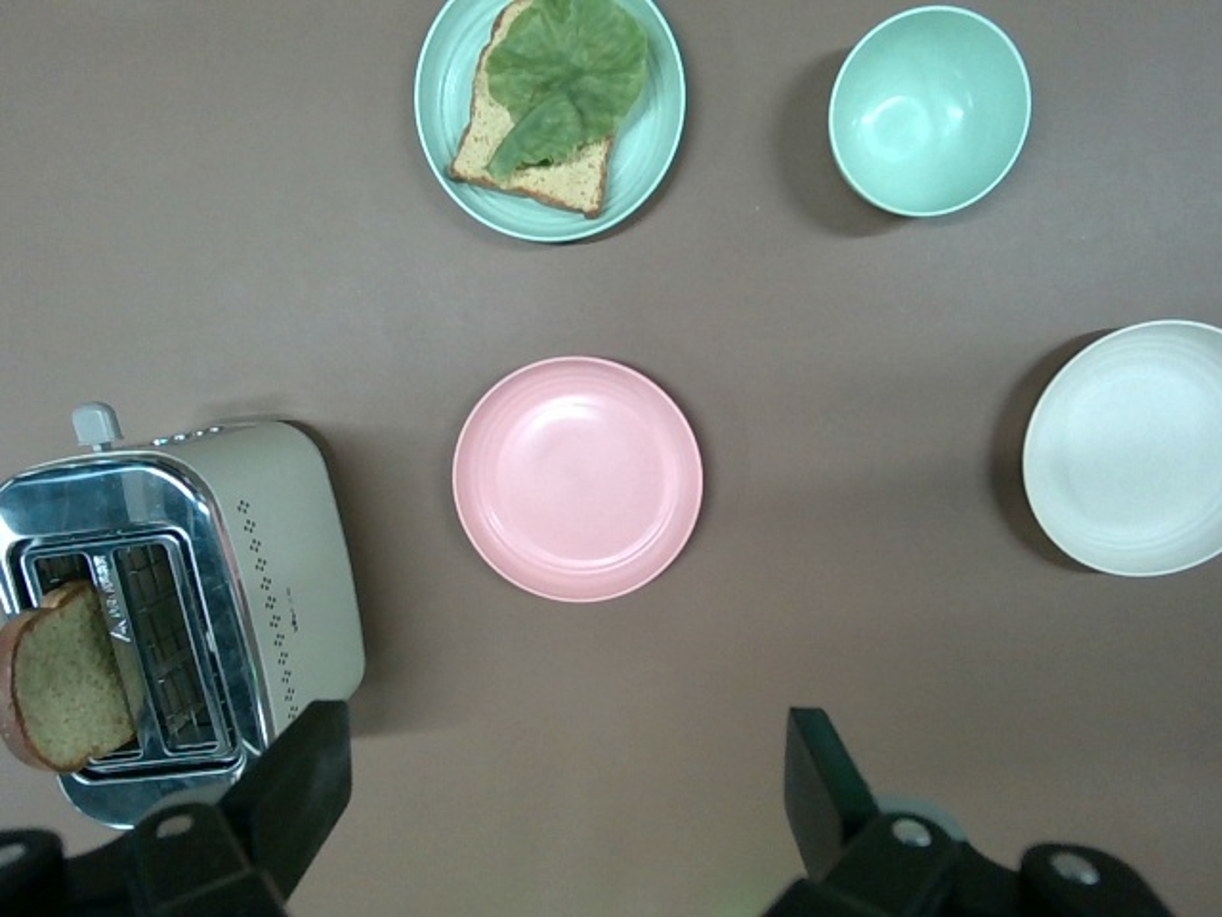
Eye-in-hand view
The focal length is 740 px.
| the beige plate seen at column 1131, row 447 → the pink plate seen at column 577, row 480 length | 43.3 centimeters |
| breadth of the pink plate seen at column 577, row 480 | 20.0 centimeters |
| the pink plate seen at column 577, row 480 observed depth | 60.5 centimeters |
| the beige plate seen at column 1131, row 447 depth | 56.8 centimeters |
